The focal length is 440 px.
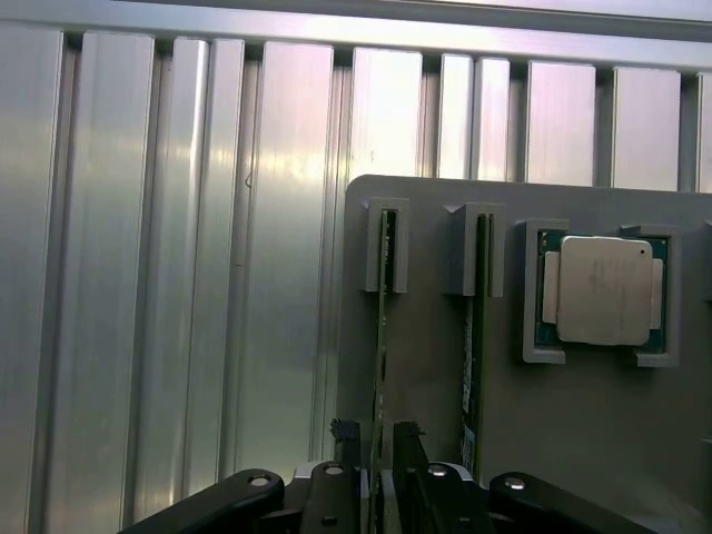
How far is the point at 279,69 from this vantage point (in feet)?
0.63

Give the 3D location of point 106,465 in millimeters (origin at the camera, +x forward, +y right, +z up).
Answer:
(185, -106, -83)

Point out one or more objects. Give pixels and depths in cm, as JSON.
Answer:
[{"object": "ram", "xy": [382, 302], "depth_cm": 16.1}, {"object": "CPU chip", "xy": [604, 289], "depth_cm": 17.3}, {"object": "parts holder", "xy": [428, 368], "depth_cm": 18.2}, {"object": "counter", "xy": [168, 279], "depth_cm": 18.9}]

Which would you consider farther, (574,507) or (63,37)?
(63,37)

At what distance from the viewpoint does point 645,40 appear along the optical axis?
200 mm

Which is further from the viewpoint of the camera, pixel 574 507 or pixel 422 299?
pixel 422 299

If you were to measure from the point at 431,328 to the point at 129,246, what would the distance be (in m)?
0.13

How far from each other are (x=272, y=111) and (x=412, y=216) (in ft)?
0.25

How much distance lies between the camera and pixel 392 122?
194 mm

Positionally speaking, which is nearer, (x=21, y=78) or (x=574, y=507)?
(x=574, y=507)

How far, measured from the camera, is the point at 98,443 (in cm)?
18.5

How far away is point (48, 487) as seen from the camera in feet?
0.61

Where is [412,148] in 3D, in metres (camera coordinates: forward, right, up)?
(0.194, 0.025, 0.055)

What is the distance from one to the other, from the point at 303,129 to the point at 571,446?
17.9 cm

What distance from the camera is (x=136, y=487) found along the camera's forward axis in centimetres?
18.6

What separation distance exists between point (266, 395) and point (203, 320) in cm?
4.2

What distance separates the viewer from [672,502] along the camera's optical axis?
0.19 meters

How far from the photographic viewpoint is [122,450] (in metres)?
0.19
